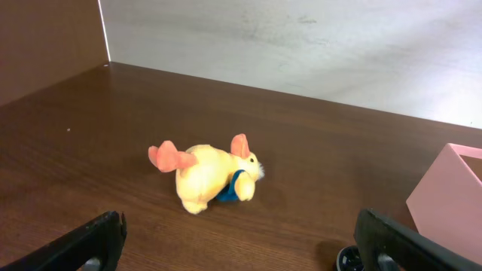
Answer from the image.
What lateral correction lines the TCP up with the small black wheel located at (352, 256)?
Estimate: 10.9 centimeters to the right.

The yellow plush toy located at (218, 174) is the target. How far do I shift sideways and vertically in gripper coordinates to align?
Go 2.7 centimeters to the left and 9.0 centimeters down.

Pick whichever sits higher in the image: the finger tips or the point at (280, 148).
In the image, the point at (280, 148) appears higher than the finger tips.

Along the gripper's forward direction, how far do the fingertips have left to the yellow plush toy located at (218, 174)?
About 16.1 centimeters along the axis.

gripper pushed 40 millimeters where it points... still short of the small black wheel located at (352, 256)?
Yep.

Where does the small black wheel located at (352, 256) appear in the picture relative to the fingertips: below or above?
The small black wheel located at (352, 256) appears below the fingertips in the picture.

